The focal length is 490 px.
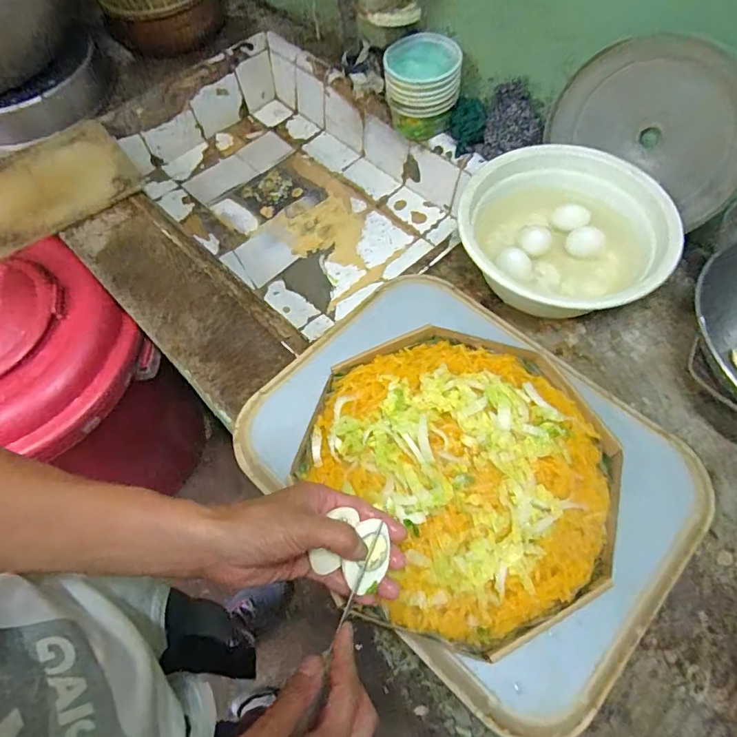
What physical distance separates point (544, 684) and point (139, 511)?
14.56 inches

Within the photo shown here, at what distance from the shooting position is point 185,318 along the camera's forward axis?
63.5 centimetres

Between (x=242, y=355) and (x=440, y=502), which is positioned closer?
(x=440, y=502)

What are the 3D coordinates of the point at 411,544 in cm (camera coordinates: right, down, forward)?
(3.9, 16.1, 44.6)

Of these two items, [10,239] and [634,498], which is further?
[10,239]

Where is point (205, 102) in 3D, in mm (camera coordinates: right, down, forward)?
(-307, -501, 917)

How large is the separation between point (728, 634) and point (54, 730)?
0.542m

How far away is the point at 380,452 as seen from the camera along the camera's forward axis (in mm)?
481

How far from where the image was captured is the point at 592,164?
2.063ft

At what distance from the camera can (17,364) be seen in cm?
80.6

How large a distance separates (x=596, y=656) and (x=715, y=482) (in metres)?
0.233

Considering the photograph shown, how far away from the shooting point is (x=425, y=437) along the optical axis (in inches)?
18.98

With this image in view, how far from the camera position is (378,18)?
662 mm

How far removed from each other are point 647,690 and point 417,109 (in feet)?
2.561

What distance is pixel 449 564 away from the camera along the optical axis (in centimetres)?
42.0

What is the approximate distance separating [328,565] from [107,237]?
59.0 centimetres

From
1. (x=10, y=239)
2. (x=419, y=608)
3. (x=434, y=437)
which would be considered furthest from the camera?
(x=10, y=239)

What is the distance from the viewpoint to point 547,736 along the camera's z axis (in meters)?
0.412

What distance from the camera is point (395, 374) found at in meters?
0.528

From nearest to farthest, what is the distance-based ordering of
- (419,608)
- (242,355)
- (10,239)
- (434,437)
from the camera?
(419,608), (434,437), (242,355), (10,239)

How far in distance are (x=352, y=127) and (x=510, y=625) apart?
2.794 feet

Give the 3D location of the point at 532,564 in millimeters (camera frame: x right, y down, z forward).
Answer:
(143, 171, 424)

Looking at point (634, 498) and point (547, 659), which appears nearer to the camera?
point (547, 659)
